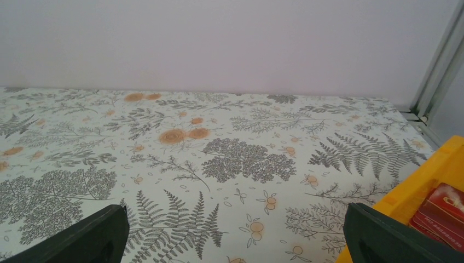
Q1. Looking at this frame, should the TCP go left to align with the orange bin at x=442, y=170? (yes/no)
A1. no

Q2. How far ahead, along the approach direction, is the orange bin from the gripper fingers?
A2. 101 mm

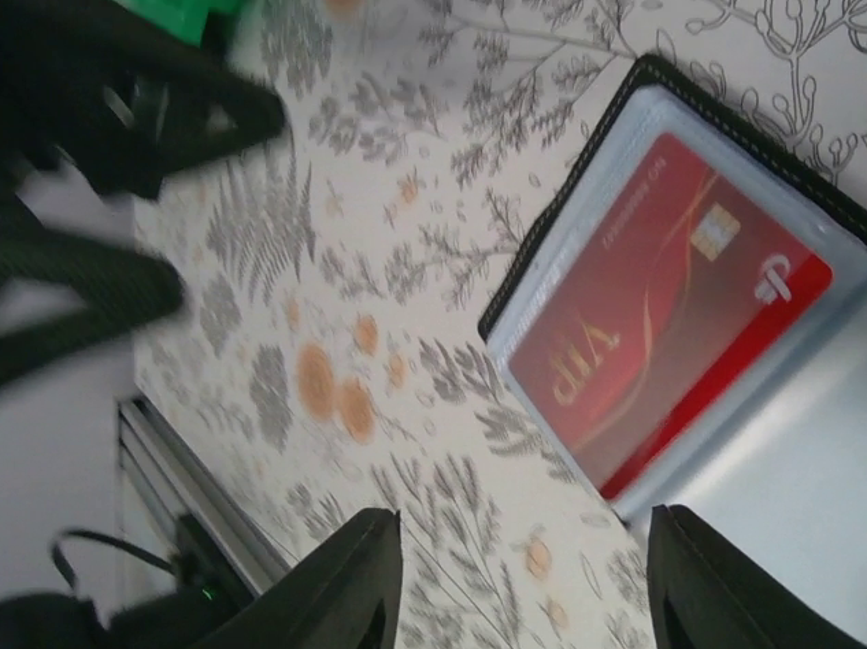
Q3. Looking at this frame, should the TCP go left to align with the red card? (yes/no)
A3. no

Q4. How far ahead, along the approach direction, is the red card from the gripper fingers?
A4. 60 mm

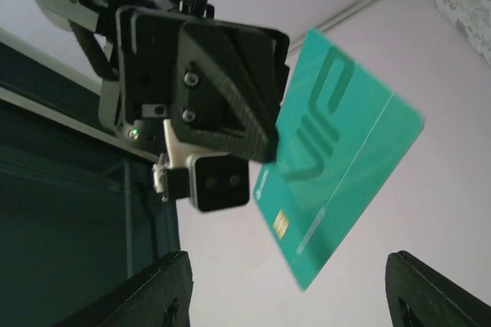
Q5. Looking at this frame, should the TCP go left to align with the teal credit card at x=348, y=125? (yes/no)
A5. no

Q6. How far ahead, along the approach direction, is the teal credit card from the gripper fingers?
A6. 17 mm

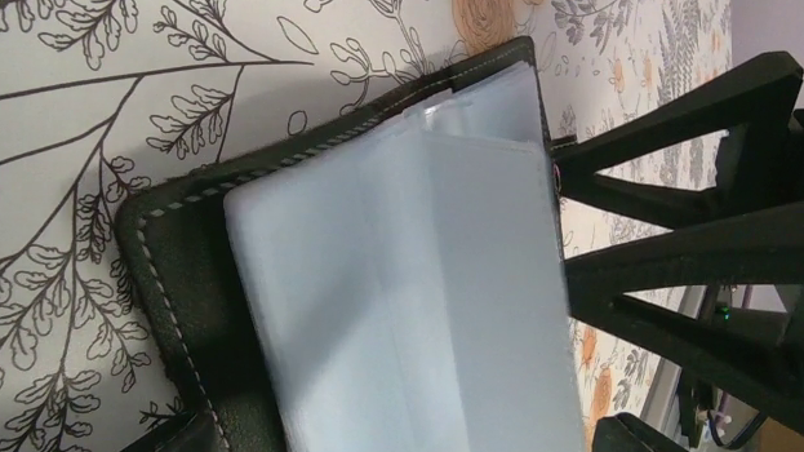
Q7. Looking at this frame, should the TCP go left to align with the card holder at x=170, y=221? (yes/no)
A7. yes

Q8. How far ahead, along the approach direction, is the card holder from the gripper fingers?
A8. 6 mm

